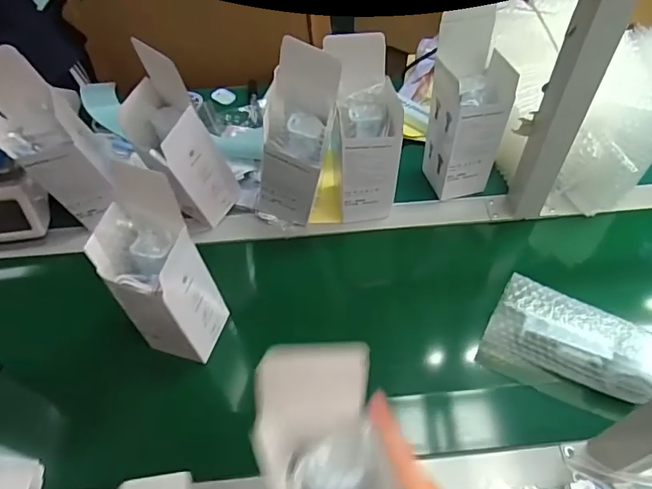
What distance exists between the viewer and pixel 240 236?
2.296ft

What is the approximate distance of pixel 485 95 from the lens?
612mm

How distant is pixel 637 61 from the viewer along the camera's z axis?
68.5cm

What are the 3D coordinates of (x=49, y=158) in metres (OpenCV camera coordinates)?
(-0.310, -0.097, 0.585)

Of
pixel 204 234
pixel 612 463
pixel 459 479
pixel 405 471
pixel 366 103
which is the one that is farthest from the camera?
pixel 204 234

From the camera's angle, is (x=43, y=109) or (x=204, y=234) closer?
(x=43, y=109)

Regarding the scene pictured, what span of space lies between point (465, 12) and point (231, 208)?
393mm

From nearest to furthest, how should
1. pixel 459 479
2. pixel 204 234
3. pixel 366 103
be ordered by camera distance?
pixel 459 479 → pixel 366 103 → pixel 204 234

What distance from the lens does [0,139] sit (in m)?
0.571

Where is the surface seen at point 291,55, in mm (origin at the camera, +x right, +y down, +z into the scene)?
(-36, -198, 526)

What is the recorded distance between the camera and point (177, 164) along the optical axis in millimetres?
575

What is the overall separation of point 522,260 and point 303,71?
48.4 cm

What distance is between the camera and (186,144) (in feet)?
1.892

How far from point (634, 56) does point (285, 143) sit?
521mm

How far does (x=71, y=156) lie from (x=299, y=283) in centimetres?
37.3

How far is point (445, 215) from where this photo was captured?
0.705 metres

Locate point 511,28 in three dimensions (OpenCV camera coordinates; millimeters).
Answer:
(286, -333, 753)

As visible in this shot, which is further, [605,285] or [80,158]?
[605,285]

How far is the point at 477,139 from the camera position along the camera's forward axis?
2.059ft

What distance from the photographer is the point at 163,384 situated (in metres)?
0.727

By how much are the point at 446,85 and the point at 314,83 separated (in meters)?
0.172

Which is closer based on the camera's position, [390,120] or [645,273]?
[390,120]

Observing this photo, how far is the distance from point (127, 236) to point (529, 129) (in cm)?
47.2
